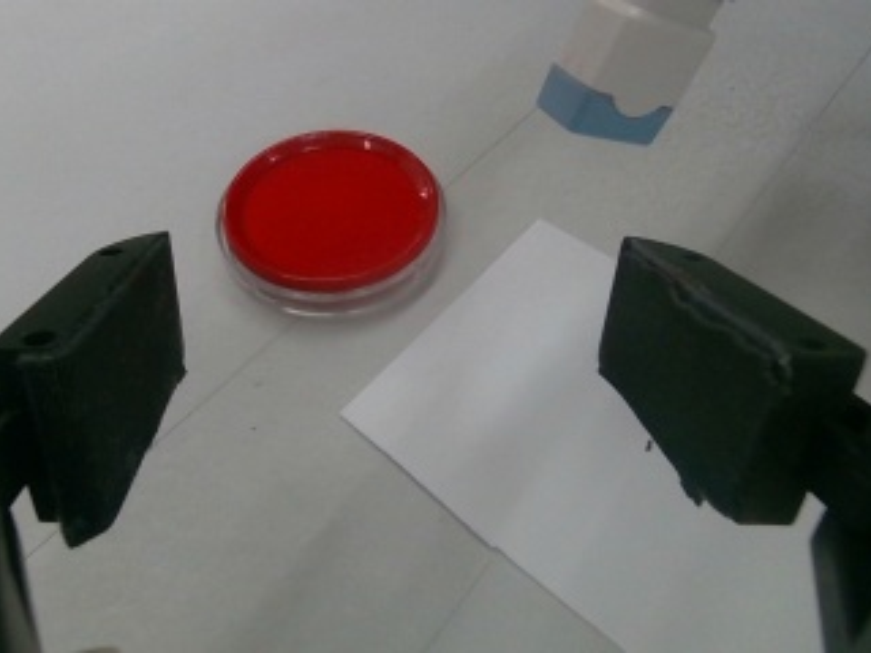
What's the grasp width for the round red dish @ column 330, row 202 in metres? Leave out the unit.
0.076
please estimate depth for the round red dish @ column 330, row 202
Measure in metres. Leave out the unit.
0.210
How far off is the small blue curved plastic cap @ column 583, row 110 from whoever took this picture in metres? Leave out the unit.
0.106
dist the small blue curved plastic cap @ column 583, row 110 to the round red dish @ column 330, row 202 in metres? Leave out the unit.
0.116
